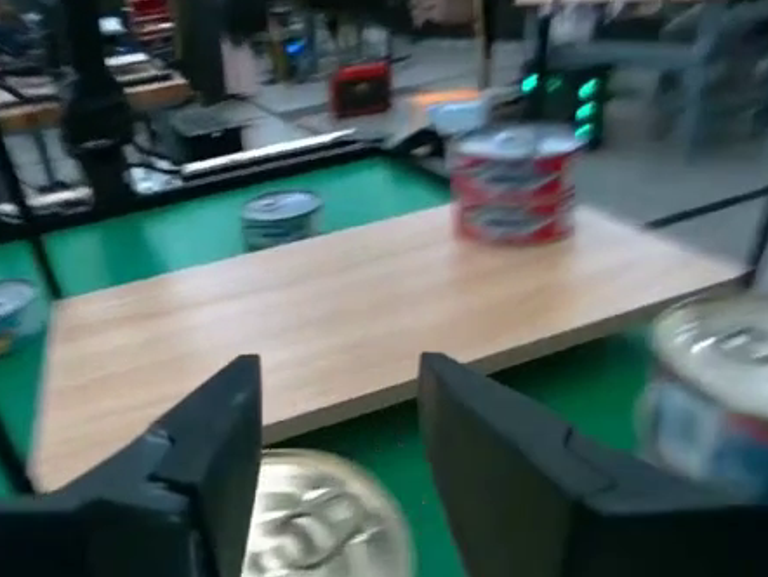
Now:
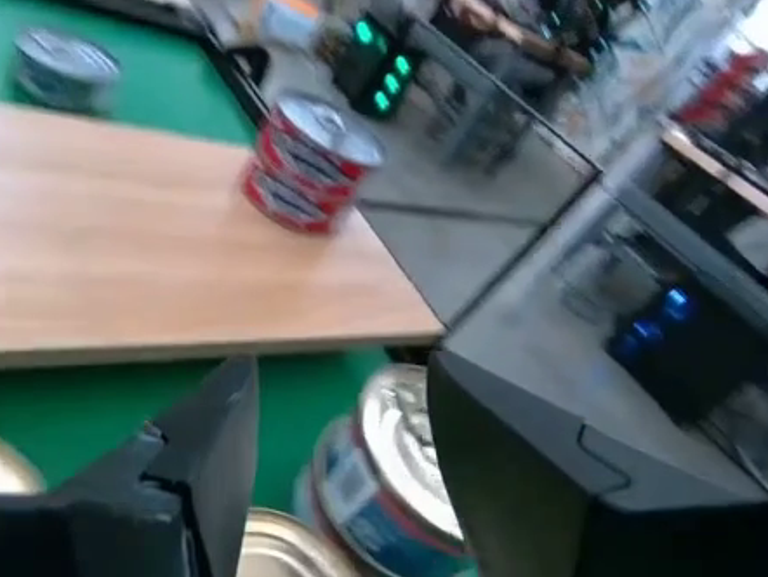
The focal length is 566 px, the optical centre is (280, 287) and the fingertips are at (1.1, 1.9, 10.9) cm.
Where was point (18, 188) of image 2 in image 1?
[276, 303]
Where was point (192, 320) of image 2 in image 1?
[457, 345]
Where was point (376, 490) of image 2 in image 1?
[720, 418]
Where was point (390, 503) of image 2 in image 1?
[746, 424]
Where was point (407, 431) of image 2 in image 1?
[728, 355]
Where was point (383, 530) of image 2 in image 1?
[753, 459]
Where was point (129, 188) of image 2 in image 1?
[361, 269]
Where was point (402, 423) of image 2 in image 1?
[717, 349]
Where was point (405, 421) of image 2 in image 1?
[720, 347]
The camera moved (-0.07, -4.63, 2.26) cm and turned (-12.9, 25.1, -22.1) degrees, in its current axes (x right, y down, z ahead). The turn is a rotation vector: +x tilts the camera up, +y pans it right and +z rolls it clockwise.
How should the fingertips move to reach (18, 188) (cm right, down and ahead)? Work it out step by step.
Same point in image 1: (276, 303)
Lens distortion: small
With the camera's turn undone = (276, 303) rotated by (12.9, -25.1, 22.1) degrees = (33, 114)
Shift in y = 114 - 188 = -74 px
Pixels from centre = 114 - 287 = -173 px
Depth = (focal length * move down - pixels from centre * move ahead) / shift = (566 * (-4.63) - (-173) * 2.26) / (-74) = (-2620.58 - (-390.98)) / (-74) = -2229.6 / (-74) = 30.1 cm
Right of the camera: about -14.1 cm
Down from the camera: about -5.3 cm
Offset = (right, down, depth) - fingertips = (-14.1, -5.3, 30.1) - (1.1, 1.9, 10.9) = (-15.2, -7.2, 19.2) cm
Between the fingers? no
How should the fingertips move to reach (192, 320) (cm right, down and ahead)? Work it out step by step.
Same point in image 1: (457, 345)
Lens distortion: small
With the camera's turn undone = (457, 345) rotated by (12.9, -25.1, 22.1) degrees = (199, 231)
Shift in y = 231 - 320 = -89 px
Pixels from centre = 231 - 287 = -56 px
Depth = (focal length * move down - pixels from centre * move ahead) / shift = (566 * (-4.63) - (-56) * 2.26) / (-89) = (-2620.58 - (-126.56)) / (-89) = -2494.02 / (-89) = 28.0 cm
Right of the camera = (x - centre x) * depth / focal length = (192 - 280) * 28.0 / 566 = -4.4 cm
Down from the camera = (y - centre y) * depth / focal length = (320 - 287) * 28.0 / 566 = 1.6 cm
Offset = (right, down, depth) - fingertips = (-4.4, 1.6, 28.0) - (1.1, 1.9, 10.9) = (-5.5, -0.3, 17.1) cm
Between the fingers? no
